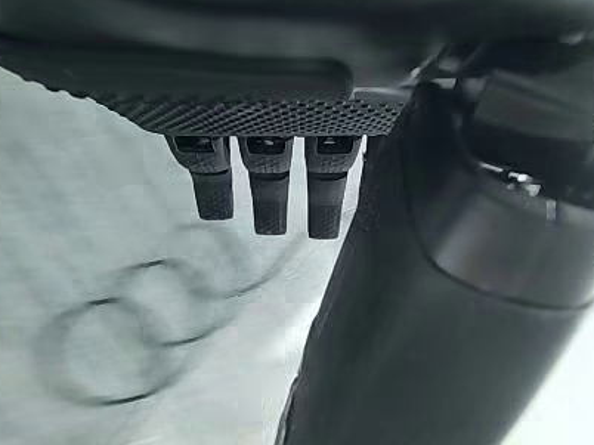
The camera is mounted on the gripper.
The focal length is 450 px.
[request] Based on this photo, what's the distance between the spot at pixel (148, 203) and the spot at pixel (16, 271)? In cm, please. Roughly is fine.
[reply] 16
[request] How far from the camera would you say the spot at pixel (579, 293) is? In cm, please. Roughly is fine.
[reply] 6
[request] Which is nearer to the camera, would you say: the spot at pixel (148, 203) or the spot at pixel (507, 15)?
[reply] spot at pixel (507, 15)
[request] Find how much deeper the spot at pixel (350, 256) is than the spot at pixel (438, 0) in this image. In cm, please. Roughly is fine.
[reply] 2
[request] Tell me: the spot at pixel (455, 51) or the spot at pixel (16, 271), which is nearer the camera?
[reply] spot at pixel (455, 51)
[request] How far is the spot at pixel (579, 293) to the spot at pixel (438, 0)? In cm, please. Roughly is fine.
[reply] 4
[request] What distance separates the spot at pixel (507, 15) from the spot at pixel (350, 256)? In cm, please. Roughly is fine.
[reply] 4
